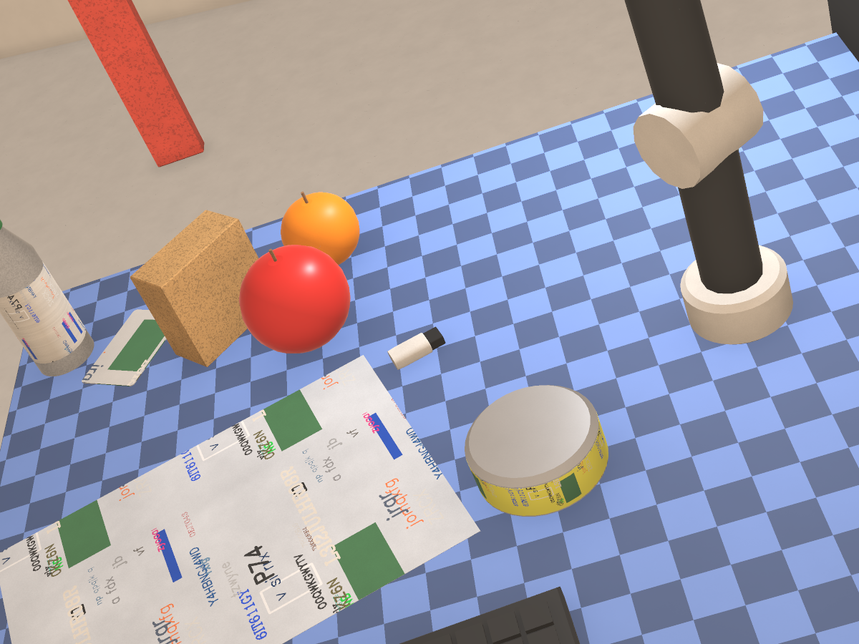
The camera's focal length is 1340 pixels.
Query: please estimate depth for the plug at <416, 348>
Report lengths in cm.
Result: 95.2cm.
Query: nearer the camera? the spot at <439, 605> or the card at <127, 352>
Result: The spot at <439, 605> is closest.
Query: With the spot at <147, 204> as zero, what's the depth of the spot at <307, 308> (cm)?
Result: Just about -210.9cm.
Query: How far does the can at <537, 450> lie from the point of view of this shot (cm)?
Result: Maybe 80.4cm.
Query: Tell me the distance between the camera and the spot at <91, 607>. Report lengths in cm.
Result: Looks like 87.6cm.
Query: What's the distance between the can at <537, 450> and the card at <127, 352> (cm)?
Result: Looks like 41.7cm.
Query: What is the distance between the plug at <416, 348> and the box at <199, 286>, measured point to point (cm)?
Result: About 17.8cm.
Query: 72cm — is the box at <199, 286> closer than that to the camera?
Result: no
